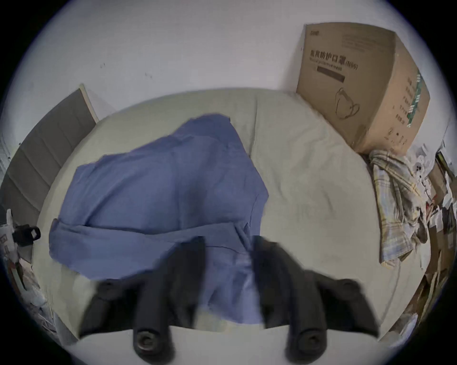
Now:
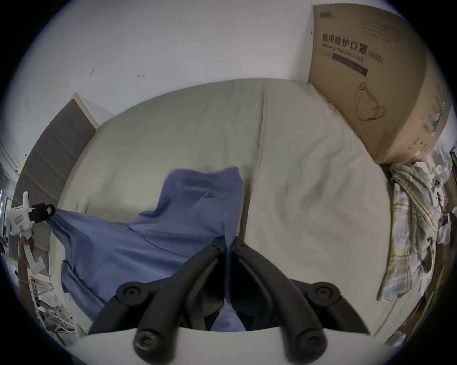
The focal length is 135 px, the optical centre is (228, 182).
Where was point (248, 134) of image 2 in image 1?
[245, 124]
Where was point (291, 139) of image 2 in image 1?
[280, 130]
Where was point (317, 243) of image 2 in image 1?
[310, 200]
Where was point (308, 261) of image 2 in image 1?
[305, 214]
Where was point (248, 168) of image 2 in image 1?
[246, 146]
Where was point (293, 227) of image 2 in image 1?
[287, 187]
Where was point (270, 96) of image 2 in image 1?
[262, 100]
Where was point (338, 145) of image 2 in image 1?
[320, 136]
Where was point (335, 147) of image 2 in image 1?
[317, 137]
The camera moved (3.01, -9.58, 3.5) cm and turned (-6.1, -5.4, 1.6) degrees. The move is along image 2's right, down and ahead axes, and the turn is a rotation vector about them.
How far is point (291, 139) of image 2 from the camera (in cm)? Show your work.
In image 1: (280, 130)
Lens distortion: too large to triangulate
Estimated depth ≈ 29.8 cm
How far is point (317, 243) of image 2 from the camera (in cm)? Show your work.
In image 1: (310, 200)
Lens distortion: too large to triangulate
Estimated depth ≈ 18.1 cm
